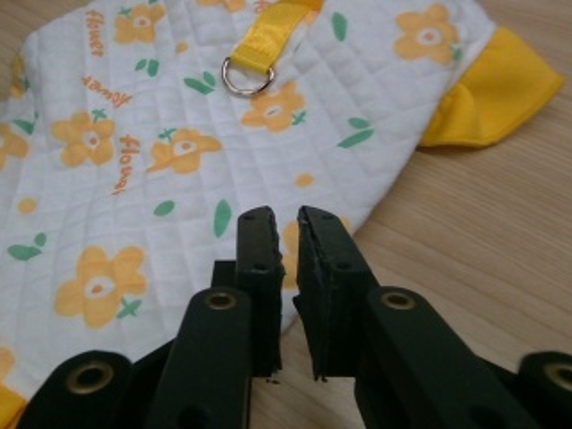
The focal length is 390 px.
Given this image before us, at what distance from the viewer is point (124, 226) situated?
132 mm

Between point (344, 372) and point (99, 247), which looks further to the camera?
point (99, 247)

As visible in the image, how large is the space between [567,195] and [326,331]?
0.124 m

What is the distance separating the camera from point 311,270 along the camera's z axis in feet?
0.284

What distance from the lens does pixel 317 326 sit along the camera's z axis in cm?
8.1

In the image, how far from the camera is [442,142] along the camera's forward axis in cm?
15.9

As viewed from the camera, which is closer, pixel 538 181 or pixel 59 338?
pixel 59 338

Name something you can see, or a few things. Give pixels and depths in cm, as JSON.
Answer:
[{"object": "yellow strap", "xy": [269, 36], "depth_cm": 18.3}, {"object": "fabric", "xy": [143, 161], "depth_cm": 15.3}]

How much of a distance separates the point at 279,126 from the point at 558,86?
0.110m

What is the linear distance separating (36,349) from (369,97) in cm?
14.5

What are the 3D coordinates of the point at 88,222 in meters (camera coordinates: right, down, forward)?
(-0.072, 0.003, 0.136)

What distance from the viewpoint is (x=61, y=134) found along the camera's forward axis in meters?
0.162

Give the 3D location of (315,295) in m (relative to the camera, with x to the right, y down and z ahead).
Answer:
(0.006, 0.017, 0.083)

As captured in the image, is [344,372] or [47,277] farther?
[47,277]

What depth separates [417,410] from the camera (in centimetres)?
5.2

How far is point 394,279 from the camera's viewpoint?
136mm

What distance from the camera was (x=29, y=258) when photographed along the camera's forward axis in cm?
13.0

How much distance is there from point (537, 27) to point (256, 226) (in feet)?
0.638
